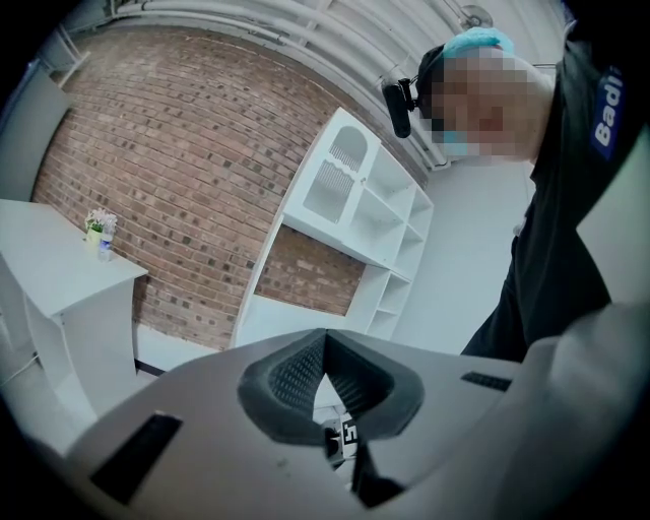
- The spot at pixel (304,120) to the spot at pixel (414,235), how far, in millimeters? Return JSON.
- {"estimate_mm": 1125}
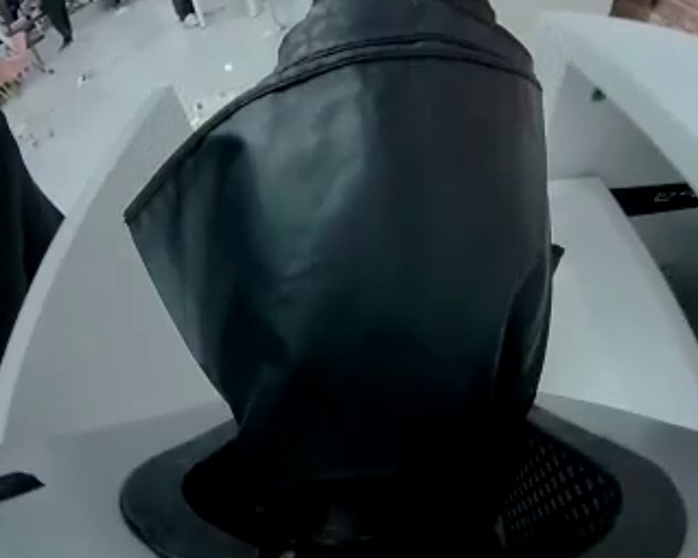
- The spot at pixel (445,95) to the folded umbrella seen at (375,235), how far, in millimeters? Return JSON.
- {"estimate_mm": 32}
